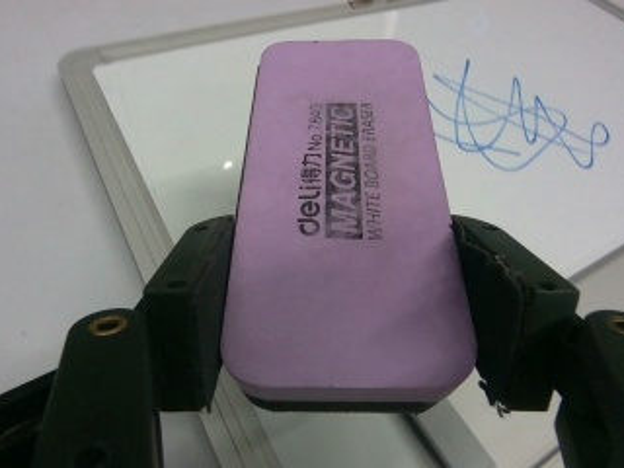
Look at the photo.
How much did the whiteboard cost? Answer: Can't tell from the photo.
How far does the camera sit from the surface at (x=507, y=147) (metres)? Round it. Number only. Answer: 0.25
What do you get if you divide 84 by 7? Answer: Dividing 84 by 7 gives 12.
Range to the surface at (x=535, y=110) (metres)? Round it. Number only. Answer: 0.28
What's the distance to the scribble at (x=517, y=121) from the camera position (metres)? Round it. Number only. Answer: 0.27
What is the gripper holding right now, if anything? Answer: A purple whiteboard eraser.
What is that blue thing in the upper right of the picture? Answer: It is a scribble drawn in blue on the whiteboard.
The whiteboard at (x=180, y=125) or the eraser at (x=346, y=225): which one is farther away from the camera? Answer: whiteboard
